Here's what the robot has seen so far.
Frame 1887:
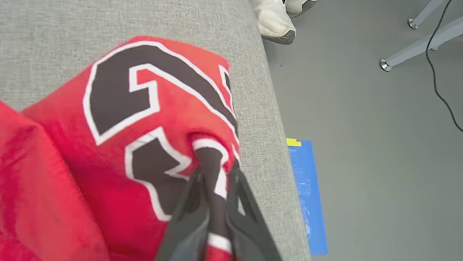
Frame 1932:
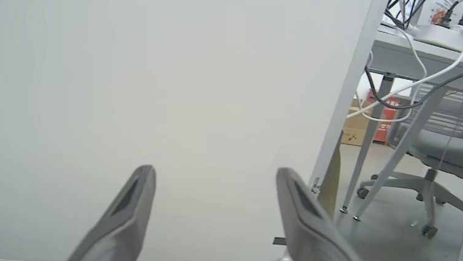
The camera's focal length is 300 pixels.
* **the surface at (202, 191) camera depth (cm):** 62.3
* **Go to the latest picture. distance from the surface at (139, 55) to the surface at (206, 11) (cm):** 13.4
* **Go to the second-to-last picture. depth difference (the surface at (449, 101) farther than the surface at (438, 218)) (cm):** 14.5
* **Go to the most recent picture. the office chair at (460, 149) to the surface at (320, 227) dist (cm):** 163.3
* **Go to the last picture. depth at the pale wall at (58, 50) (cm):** 48.7
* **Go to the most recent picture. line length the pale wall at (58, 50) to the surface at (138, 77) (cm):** 13.7
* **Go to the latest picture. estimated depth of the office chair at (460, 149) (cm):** 138.9
